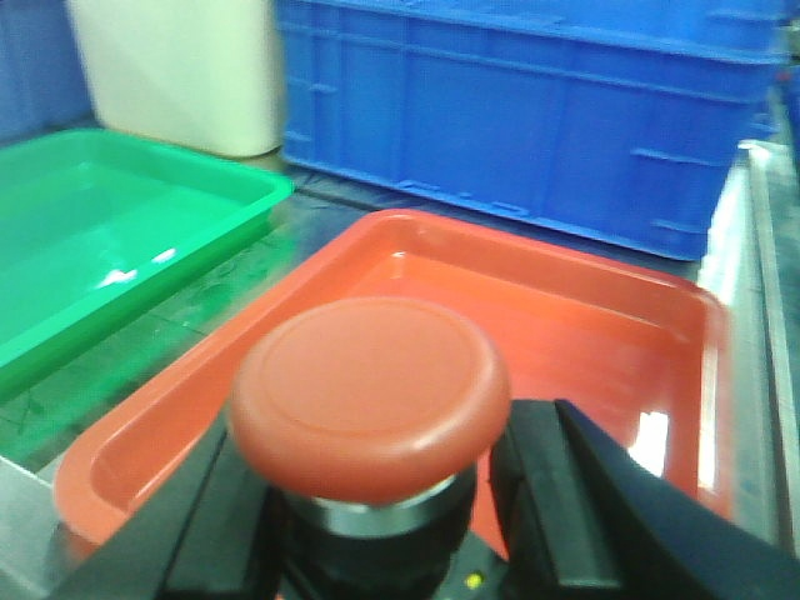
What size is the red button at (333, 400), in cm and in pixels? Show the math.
Actual span ≈ 3.8 cm
Opposite edges: (230, 400), (509, 400)
Span in pixels = 509 - 230 = 279 px
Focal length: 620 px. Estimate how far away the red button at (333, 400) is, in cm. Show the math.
Distance from the camera = focal length * actual span / span in pixels = 620 * 3.8 / 279 = 8.4 cm
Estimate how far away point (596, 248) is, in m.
0.515
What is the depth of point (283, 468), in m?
0.075
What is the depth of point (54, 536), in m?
0.241
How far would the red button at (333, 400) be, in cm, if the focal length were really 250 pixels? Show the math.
Distance from the camera = focal length * actual span / span in pixels = 250 * 3.8 / 279 = 3.4 cm
